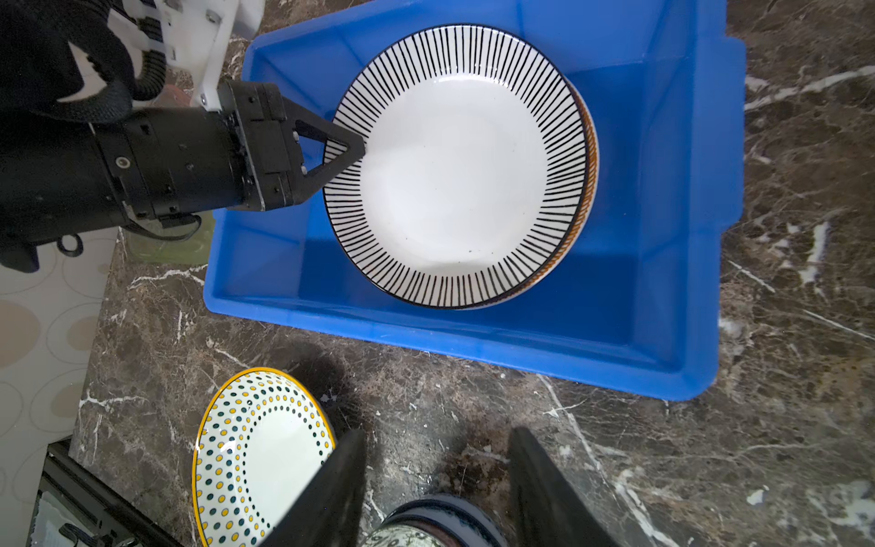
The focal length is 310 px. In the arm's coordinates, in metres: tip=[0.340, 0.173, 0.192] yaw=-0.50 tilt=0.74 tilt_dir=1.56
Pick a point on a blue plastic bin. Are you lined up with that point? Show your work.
Blue plastic bin: pixel (615, 323)
Spot straight below the gripper: (518, 370)
Offset right in the image ≈ 0.075 m
Offset up in the image ≈ 0.036 m
Image right, in the arm's axes = (cos(yaw), sin(yaw)) = (cos(-0.50), sin(-0.50)) = (0.878, -0.479)
Image up, in the arm's axes = (-sin(yaw), cos(yaw)) = (0.479, 0.878)
Move = offset right × image right + offset up × image up = 0.075 × (0.878, -0.479) + 0.036 × (0.479, 0.878) = (0.083, -0.004) m
Goal = tip + move = (0.340, 0.173) + (0.083, -0.004) = (0.423, 0.169) m
Length of the move = √(0.083² + (-0.004)²) = 0.083 m
Lined up (within 0.02 m)? 0.083 ≥ 0.02, so no
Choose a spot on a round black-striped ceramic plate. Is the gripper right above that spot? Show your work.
Round black-striped ceramic plate: pixel (460, 206)
Spot straight below the gripper: (518, 370)
Offset right in the image ≈ -0.037 m
Offset up in the image ≈ 0.128 m
Image right, in the arm's axes = (cos(yaw), sin(yaw)) = (cos(-0.50), sin(-0.50)) = (0.878, -0.479)
Image up, in the arm's axes = (-sin(yaw), cos(yaw)) = (0.479, 0.878)
Move = offset right × image right + offset up × image up = -0.037 × (0.878, -0.479) + 0.128 × (0.479, 0.878) = (0.029, 0.130) m
Goal = tip + move = (0.340, 0.173) + (0.029, 0.130) = (0.369, 0.303) m
Length of the move = √(0.029² + 0.130²) = 0.133 m
Lined up (within 0.02 m)? 0.133 ≥ 0.02, so no
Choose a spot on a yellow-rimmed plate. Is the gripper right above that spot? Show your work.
Yellow-rimmed plate: pixel (265, 437)
Spot straight below the gripper: (518, 370)
Offset right in the image ≈ -0.281 m
Offset up in the image ≈ -0.082 m
Image right, in the arm's axes = (cos(yaw), sin(yaw)) = (cos(-0.50), sin(-0.50)) = (0.878, -0.479)
Image up, in the arm's axes = (-sin(yaw), cos(yaw)) = (0.479, 0.878)
Move = offset right × image right + offset up × image up = -0.281 × (0.878, -0.479) + (-0.082) × (0.479, 0.878) = (-0.286, 0.063) m
Goal = tip + move = (0.340, 0.173) + (-0.286, 0.063) = (0.054, 0.236) m
Length of the move = √((-0.286)² + 0.063²) = 0.293 m
Lined up (within 0.02 m)? 0.293 ≥ 0.02, so no
